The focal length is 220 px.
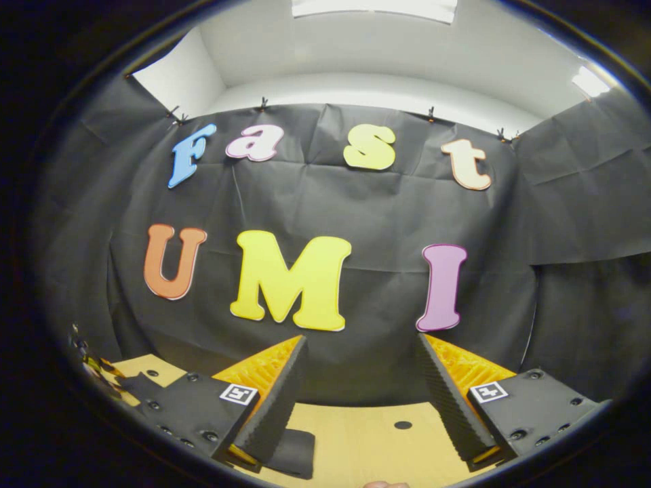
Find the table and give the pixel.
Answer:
(373, 440)

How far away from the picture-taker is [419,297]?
63.8 cm

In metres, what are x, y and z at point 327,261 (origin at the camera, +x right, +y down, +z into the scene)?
(0.007, 0.067, 0.712)

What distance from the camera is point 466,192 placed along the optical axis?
757 mm

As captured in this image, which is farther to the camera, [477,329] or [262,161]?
[262,161]

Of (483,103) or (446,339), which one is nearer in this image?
(446,339)

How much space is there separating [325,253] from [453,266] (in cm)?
44.2

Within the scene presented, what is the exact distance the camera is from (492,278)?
24.73 inches

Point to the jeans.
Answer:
(292, 453)

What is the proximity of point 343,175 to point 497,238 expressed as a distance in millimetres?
702

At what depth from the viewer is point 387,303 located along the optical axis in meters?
0.648

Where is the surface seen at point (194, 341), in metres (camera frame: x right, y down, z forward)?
(-0.514, 0.398, 0.635)

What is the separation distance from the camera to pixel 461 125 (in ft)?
2.972

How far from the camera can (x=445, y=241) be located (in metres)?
0.686

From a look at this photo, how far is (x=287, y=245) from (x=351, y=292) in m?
0.283

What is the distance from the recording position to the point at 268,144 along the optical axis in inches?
37.94

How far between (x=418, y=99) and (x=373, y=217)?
1086 millimetres

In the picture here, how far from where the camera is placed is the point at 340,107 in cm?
101.3
